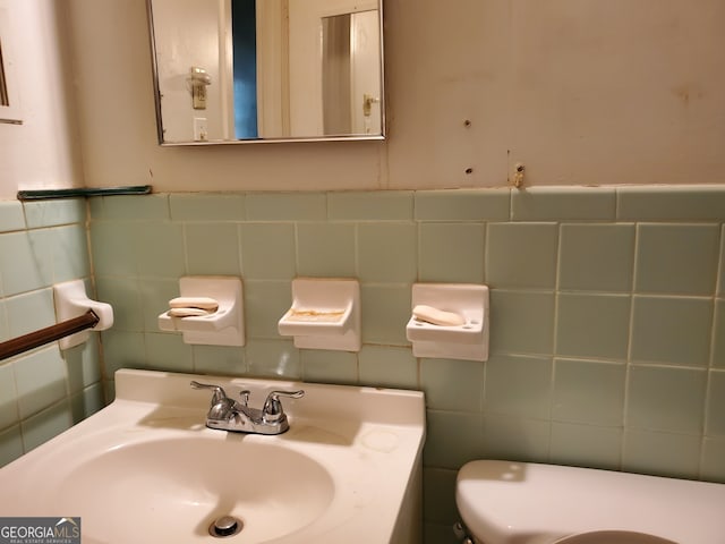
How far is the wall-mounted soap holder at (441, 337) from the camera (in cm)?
91.9
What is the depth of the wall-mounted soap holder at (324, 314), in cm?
98.3
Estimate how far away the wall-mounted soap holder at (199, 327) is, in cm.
104.0
